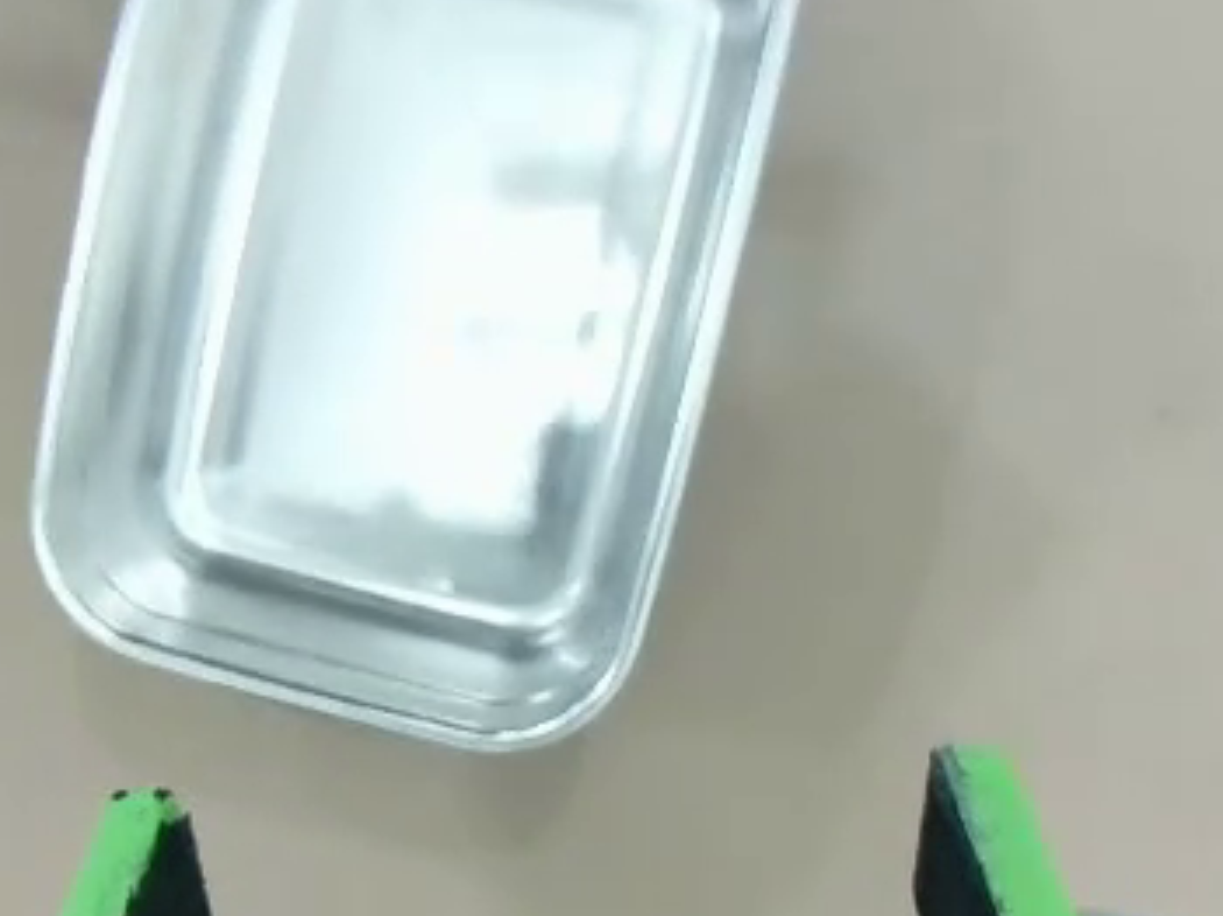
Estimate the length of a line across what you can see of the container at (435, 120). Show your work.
True size ≈ 12.8 cm
Opposite edges: (87, 170), (722, 326)
Size in the image = √((722 - 87)² + (326 - 170)²) = 654 px
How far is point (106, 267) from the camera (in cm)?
24.8
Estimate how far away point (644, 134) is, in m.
0.277
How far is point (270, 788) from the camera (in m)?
0.312
